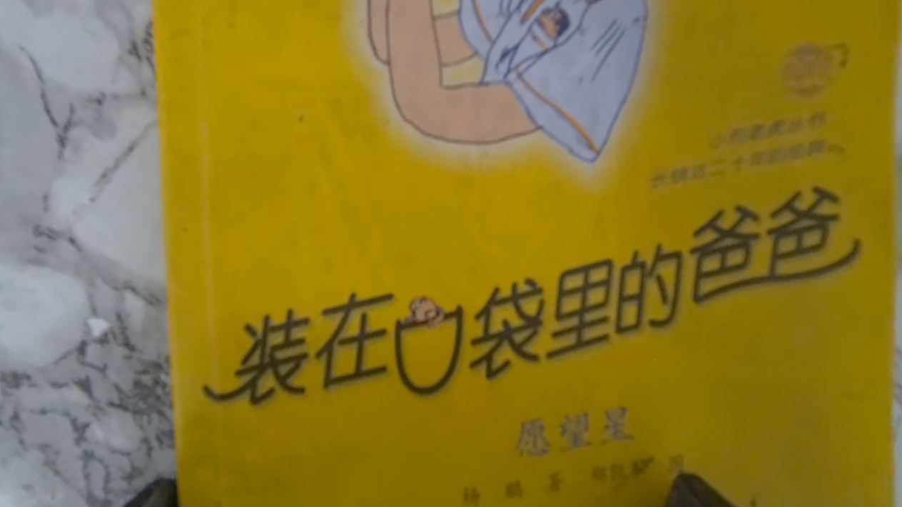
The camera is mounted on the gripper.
Prompt: What vertical offset, in the gripper frame, lies between the yellow cover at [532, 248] and the gripper's approach axis? I need it in m.
Response: Measured in the wrist cam image, the yellow cover's vertical distance from the end effector's aim line is 0.044 m up.

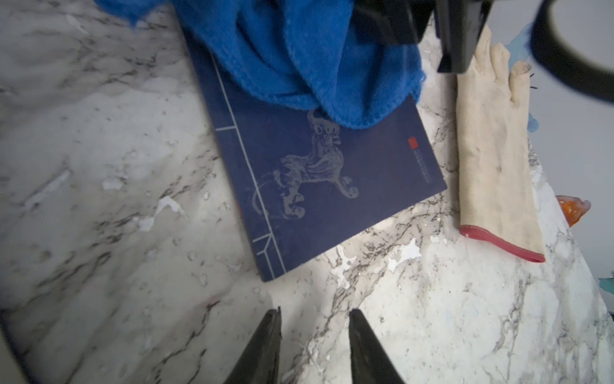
Prompt: What vertical offset, in the gripper frame, lies between the blue cloth at [288, 50] and the gripper's approach axis? I need it in m.
Response: Measured in the wrist cam image, the blue cloth at [288, 50]'s vertical distance from the end effector's aim line is 0.098 m up.

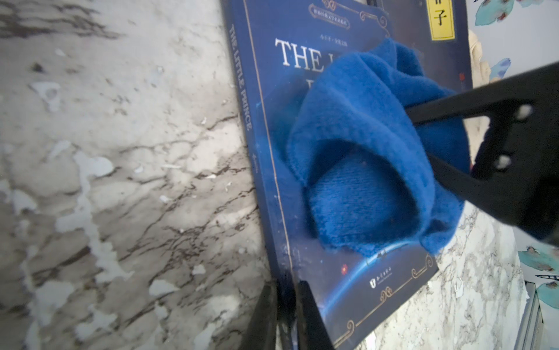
Prompt: What vertical offset, in the gripper frame, lies between the navy book at [288, 37] and the gripper's approach axis? I need it in m.
Response: Measured in the wrist cam image, the navy book at [288, 37]'s vertical distance from the end effector's aim line is 0.103 m up.

